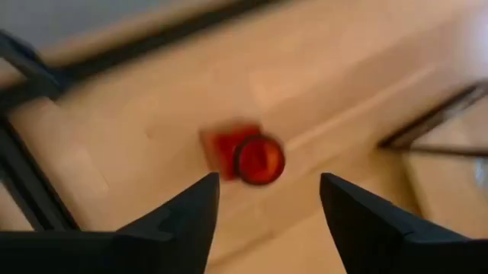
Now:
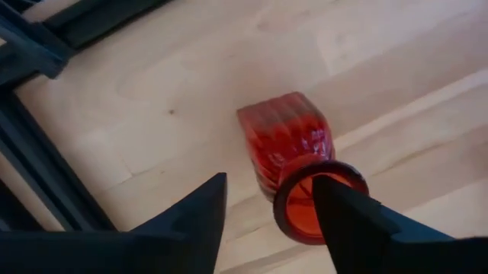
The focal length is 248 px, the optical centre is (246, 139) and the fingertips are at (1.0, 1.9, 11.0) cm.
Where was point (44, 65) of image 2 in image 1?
[49, 88]
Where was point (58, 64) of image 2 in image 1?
[59, 90]
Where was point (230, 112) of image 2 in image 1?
[193, 134]
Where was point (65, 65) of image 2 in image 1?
[63, 93]
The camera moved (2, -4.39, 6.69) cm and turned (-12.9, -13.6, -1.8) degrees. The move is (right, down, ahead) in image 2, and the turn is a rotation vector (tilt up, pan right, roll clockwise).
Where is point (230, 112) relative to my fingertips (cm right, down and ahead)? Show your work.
Match in image 1: (193, 134)
Lens distortion: small
Corrected for the turn = (193, 134) rotated by (12.9, 13.6, 1.8) degrees = (253, 77)
Shift in y = 77 - 112 = -35 px
Pixels from centre = 77 - 139 = -62 px
Depth = (focal length · move down - pixels from centre · move ahead) / shift = (248 · (-4.39) - (-62) · 6.69) / (-35) = (-1088.72 - (-414.78)) / (-35) = -673.94 / (-35) = 19.3 cm
Right of the camera = (x - centre x) · depth / focal length = (230 - 246) · 19.3 / 248 = -1.2 cm
Down from the camera = (y - centre y) · depth / focal length = (112 - 139) · 19.3 / 248 = -2.1 cm
From the fingertips = (right, down, depth) - fingertips = (-1.2, -2.1, 19.3) - (1.0, 1.9, 11.0) = (-2.2, -4.0, 8.3) cm
Is that point where the fingertips would close? no
